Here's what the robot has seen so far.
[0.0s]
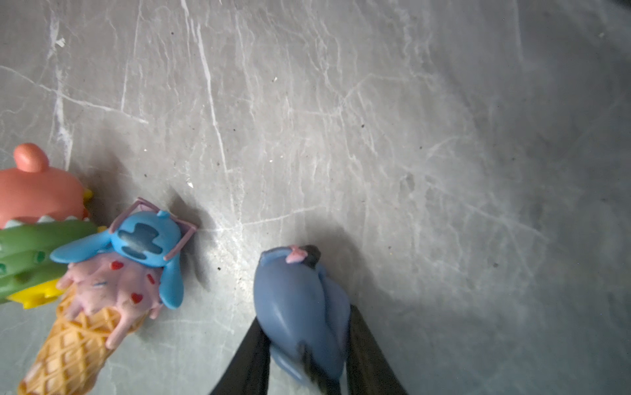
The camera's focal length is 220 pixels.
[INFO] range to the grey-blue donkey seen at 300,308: 2.9 inches
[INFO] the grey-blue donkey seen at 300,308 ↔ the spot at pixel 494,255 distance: 3.3 inches
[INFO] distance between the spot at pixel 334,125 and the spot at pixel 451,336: 4.0 inches
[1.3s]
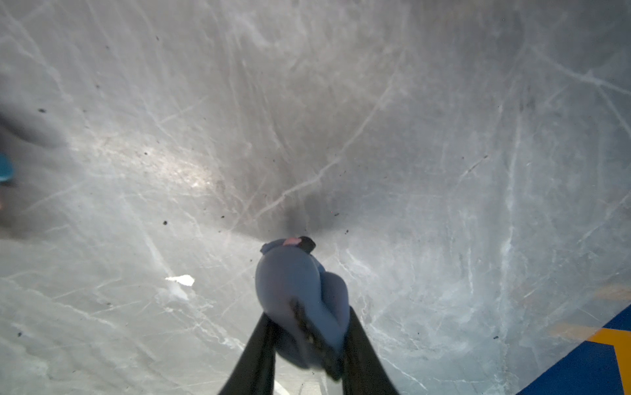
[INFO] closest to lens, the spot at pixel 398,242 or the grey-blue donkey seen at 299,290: the grey-blue donkey seen at 299,290
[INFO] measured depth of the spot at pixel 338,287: 3.5 inches
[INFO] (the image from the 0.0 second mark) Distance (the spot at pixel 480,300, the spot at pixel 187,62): 7.3 inches
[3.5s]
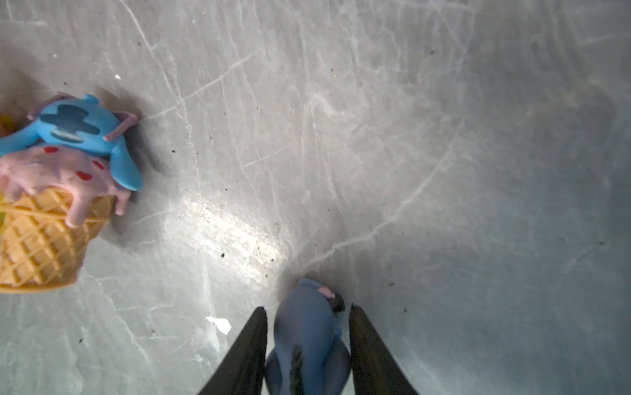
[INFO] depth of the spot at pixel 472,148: 3.8 inches
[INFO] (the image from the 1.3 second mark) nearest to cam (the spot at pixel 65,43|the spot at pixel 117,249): the spot at pixel 65,43
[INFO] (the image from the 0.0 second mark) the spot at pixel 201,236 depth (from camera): 4.6 inches
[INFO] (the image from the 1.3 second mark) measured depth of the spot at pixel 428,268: 6.1 inches
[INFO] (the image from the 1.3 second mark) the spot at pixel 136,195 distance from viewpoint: 3.7 inches
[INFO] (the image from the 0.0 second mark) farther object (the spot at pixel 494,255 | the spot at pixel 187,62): the spot at pixel 187,62
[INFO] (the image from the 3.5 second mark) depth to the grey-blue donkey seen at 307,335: 3.1 inches
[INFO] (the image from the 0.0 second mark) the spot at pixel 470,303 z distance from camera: 3.7 inches
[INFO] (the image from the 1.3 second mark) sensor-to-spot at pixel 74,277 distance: 4.2 inches
